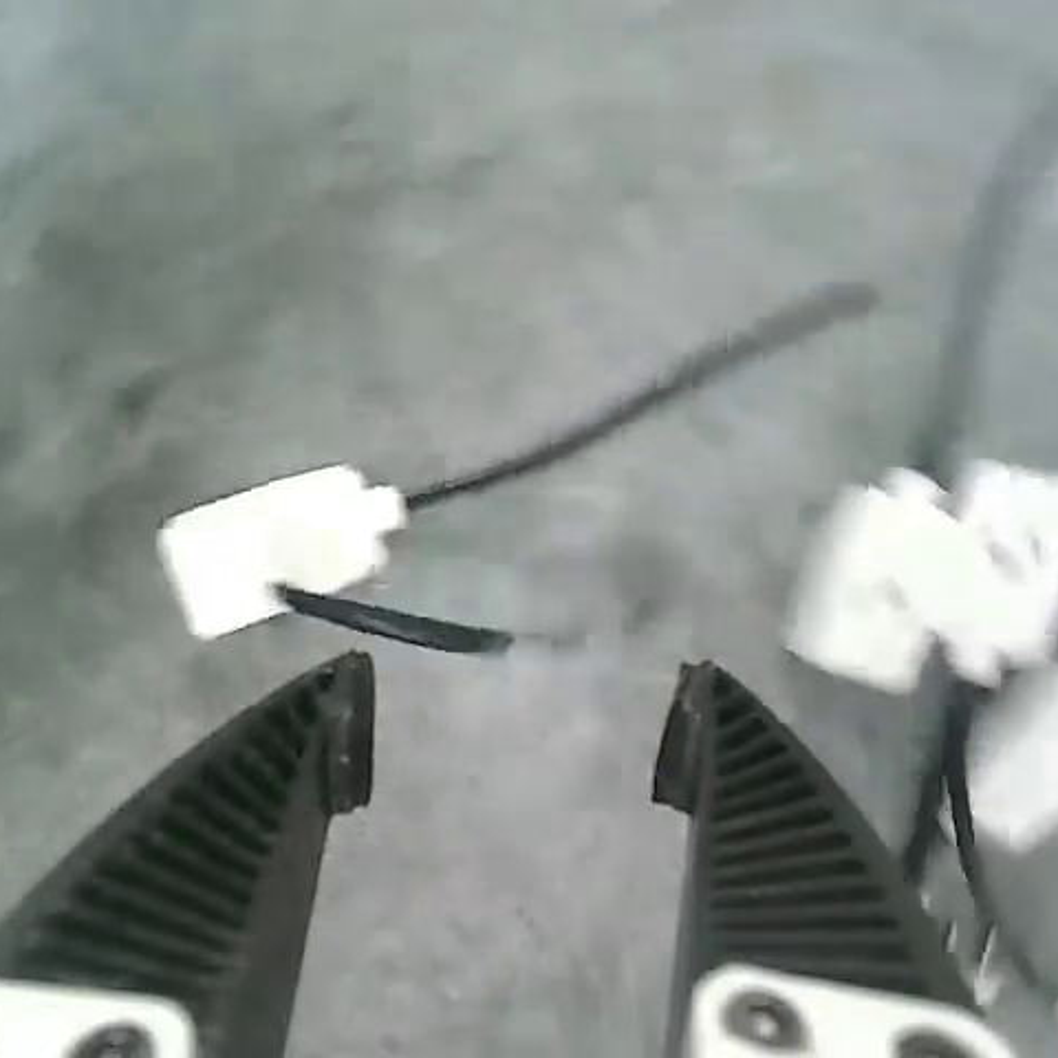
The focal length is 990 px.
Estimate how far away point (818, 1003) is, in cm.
7.5
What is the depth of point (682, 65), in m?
0.253
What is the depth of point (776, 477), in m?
0.272
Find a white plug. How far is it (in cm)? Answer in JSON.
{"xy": [305, 530], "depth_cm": 25.9}
